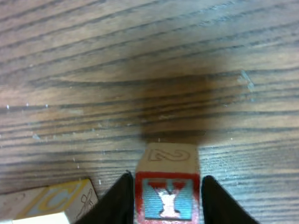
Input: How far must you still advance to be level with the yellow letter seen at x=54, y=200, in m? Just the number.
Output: 0.010
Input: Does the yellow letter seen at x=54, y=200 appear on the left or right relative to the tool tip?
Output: left
